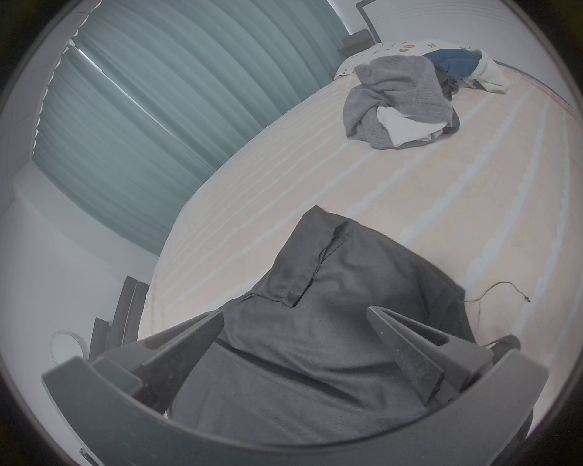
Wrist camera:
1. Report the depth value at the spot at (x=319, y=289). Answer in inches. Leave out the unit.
6.9
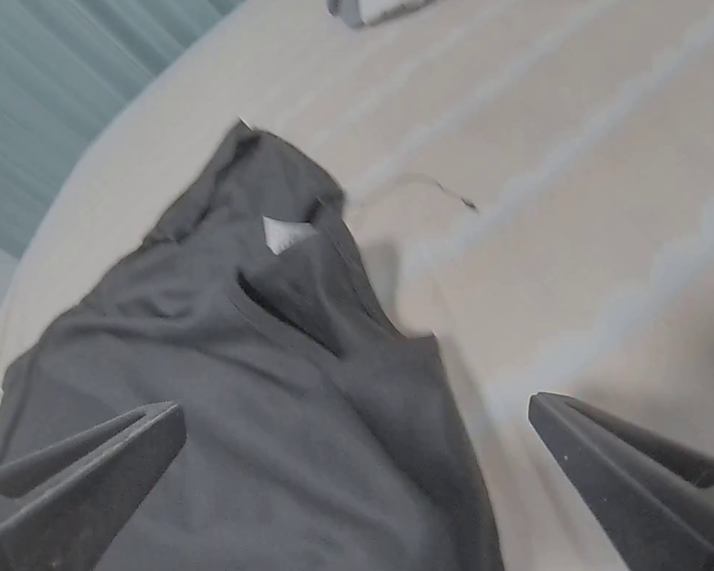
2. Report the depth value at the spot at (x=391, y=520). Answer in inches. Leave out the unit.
5.2
